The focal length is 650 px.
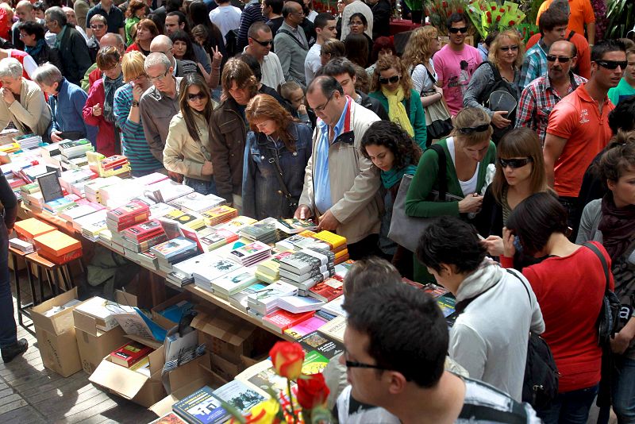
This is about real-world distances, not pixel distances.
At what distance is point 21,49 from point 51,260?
22.3 ft

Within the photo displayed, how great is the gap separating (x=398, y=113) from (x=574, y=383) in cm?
283

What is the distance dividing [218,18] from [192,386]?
18.6 ft

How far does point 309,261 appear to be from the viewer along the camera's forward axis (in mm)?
3779

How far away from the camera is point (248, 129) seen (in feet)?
16.5

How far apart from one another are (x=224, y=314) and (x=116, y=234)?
94 centimetres

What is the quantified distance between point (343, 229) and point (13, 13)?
9.67 m

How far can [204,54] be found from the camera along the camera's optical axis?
24.5 feet

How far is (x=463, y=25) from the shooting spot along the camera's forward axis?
6164mm

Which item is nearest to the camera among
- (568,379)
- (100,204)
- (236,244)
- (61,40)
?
(568,379)

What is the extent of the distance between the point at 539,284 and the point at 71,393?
322 centimetres

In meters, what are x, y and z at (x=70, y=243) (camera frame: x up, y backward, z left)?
(-0.23, -4.88, 1.85)

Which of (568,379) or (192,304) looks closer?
(568,379)

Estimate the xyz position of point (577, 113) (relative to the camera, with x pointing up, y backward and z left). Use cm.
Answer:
(61, -409, -163)

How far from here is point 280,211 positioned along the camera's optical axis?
484cm

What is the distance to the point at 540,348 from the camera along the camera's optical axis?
254 cm

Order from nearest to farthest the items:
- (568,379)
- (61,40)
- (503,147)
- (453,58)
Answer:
(568,379) → (503,147) → (453,58) → (61,40)

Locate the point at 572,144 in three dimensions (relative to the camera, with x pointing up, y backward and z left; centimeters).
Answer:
(43, -419, -163)

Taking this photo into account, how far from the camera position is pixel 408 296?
1568 mm

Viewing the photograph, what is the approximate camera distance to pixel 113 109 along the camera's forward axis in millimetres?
6078

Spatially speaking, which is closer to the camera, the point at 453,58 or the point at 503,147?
the point at 503,147

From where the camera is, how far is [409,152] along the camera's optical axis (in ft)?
12.9

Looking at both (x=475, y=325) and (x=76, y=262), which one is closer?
(x=475, y=325)
